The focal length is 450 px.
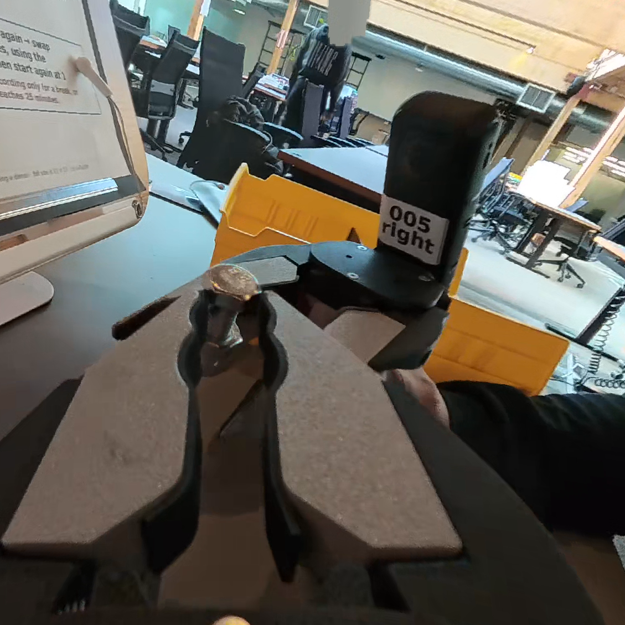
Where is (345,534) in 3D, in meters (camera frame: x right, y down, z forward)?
(0.004, 0.033, 0.066)

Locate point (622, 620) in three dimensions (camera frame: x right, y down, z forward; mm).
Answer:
(175, 180, 288)

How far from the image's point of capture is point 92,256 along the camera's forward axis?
38.9 cm

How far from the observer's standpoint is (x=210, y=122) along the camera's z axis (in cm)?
200.2

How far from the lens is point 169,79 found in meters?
3.608

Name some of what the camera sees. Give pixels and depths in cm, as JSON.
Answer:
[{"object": "yellow bin", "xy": [503, 345], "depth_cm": 37.8}, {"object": "silver hex bolt", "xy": [224, 321], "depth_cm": 14.1}]

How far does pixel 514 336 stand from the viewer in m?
0.376

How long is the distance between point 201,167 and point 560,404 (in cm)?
203.0

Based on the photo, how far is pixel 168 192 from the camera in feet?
2.089

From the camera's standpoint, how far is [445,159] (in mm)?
220

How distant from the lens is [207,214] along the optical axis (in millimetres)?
629

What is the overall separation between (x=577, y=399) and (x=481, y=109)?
238 mm

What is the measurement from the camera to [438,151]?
0.721ft
